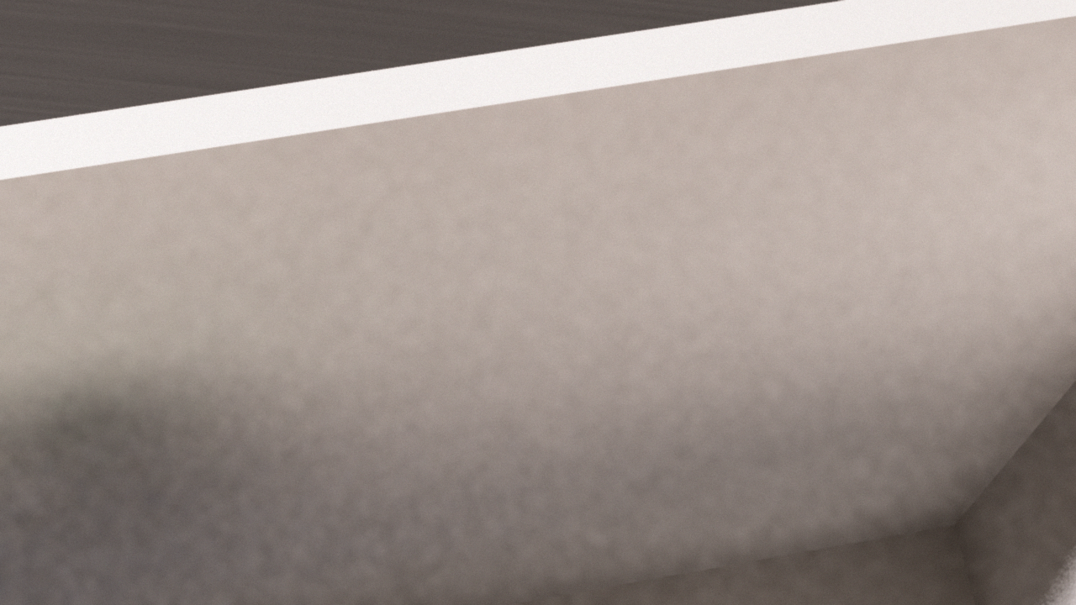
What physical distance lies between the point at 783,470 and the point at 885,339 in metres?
0.058

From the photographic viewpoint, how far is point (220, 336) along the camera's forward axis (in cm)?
41.8

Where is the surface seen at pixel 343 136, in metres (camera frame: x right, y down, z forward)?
(-0.020, -0.017, 0.366)

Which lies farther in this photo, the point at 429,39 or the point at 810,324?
the point at 429,39

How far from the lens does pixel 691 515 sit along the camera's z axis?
1.789 ft

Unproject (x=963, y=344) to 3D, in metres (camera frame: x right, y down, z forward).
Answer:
(0.058, 0.006, 0.488)

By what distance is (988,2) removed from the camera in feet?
1.239

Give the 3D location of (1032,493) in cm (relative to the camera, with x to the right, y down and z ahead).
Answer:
(7.5, 2.9, 54.6)

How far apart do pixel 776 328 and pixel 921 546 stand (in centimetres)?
13.3

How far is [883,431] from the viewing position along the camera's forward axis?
0.523 metres

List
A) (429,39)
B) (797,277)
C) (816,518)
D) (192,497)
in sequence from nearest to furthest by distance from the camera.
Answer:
(797,277)
(192,497)
(816,518)
(429,39)

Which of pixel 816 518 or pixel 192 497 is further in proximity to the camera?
pixel 816 518

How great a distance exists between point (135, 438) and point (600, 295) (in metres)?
0.062

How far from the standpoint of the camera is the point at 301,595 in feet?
1.773

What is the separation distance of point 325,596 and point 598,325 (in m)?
0.114

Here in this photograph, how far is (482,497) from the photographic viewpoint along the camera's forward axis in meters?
0.509

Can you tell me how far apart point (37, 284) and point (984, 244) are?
124mm

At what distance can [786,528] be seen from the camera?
22.27 inches

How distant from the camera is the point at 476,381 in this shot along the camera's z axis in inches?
17.96

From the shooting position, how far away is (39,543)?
0.484 meters

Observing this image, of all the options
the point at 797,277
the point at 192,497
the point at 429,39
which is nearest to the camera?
the point at 797,277

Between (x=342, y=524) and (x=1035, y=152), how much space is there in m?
0.133
